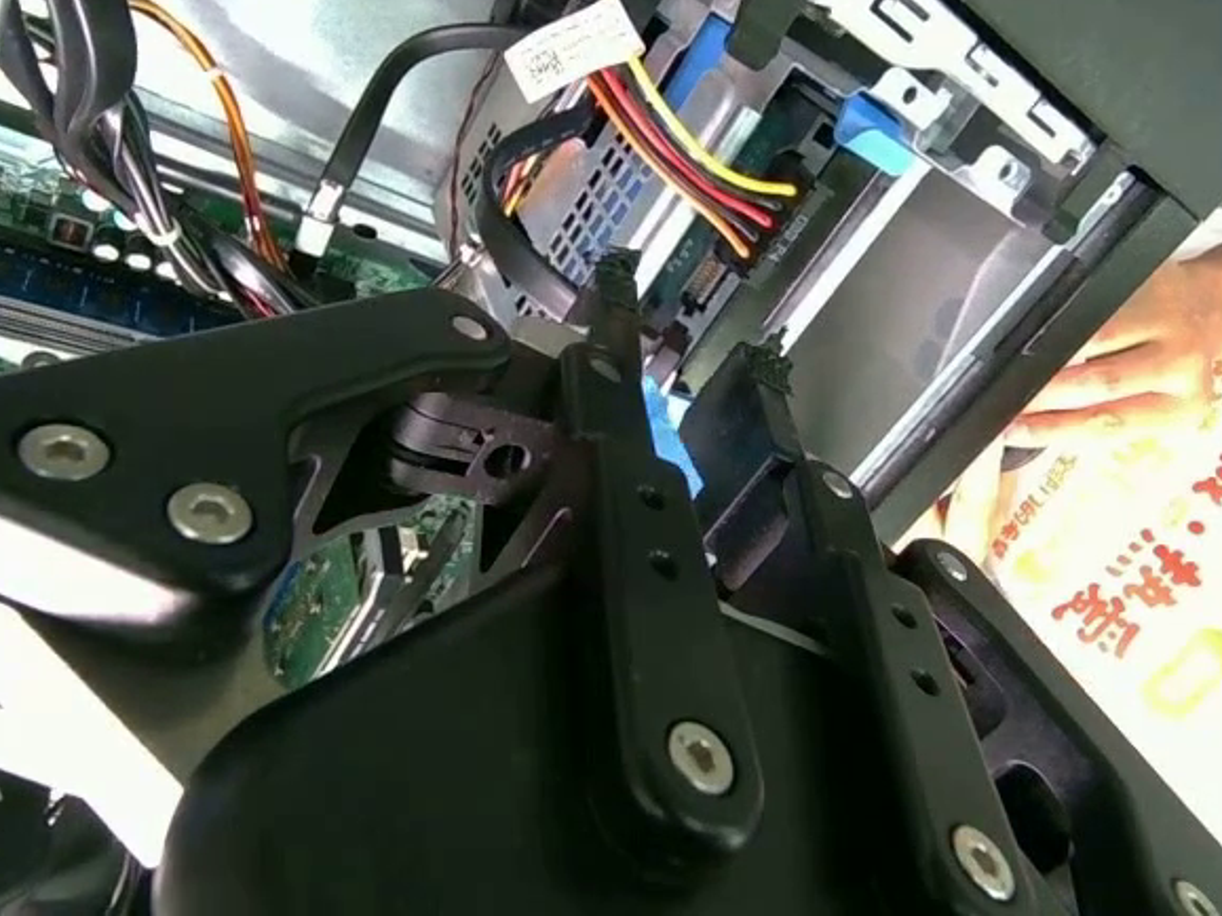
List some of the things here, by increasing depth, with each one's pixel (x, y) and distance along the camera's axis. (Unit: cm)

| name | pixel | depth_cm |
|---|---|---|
| black cable | [507, 243] | 16.7 |
| black cable | [355, 140] | 23.2 |
| green circuit board | [368, 275] | 30.7 |
| green circuit board | [317, 596] | 33.5 |

